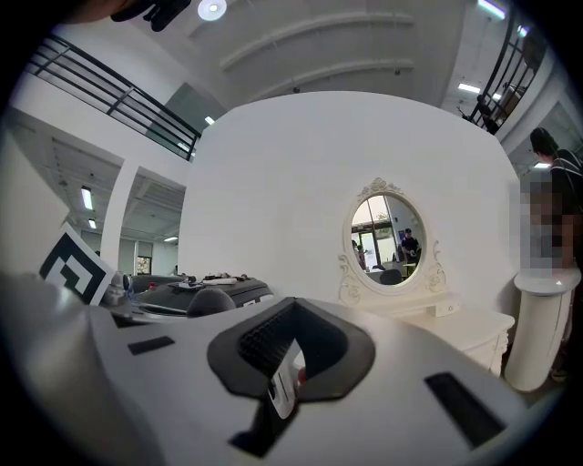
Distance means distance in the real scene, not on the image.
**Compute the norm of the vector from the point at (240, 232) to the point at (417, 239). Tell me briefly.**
Looks like 125.2 cm.

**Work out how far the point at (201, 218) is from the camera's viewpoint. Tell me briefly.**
About 132.7 cm.

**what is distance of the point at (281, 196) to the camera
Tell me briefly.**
Estimated at 100.5 cm.

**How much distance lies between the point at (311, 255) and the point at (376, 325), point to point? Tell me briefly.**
~79.5 cm

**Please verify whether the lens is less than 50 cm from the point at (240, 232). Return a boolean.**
False

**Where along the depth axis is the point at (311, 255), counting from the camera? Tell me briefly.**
Approximately 85.1 cm.

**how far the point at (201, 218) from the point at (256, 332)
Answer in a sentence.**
It comes to 161.5 cm.

